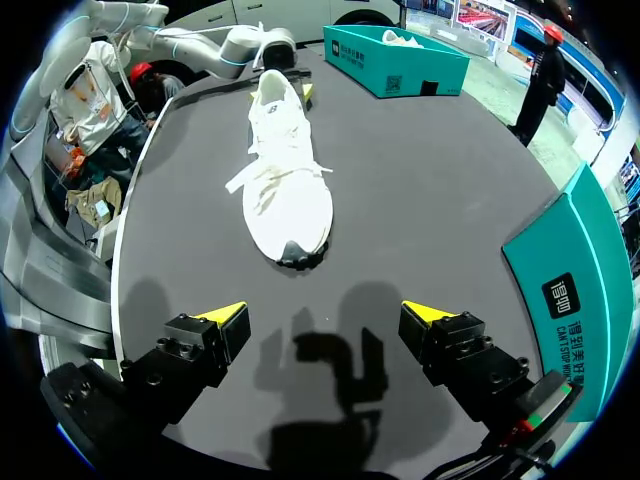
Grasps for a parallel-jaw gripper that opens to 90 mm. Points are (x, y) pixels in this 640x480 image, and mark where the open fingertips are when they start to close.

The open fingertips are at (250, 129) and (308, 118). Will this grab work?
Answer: Yes

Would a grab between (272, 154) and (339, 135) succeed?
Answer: No

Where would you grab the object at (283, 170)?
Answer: [[246, 161], [316, 143]]

